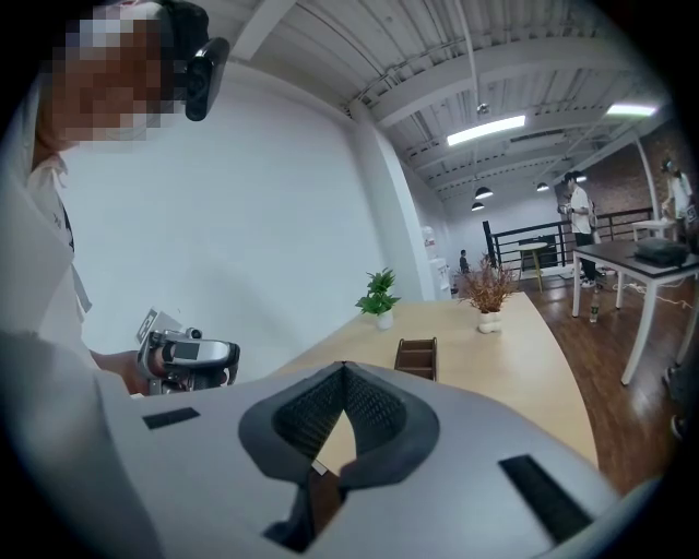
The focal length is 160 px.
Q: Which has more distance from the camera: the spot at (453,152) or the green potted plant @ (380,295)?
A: The spot at (453,152).
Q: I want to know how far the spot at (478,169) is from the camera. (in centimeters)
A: 243.2 cm.
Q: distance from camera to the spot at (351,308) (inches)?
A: 40.3 in.
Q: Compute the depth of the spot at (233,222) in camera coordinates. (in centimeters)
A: 59.4 cm.
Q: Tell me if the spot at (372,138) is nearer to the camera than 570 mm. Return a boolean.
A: False
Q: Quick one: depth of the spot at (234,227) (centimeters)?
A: 59.7 cm.
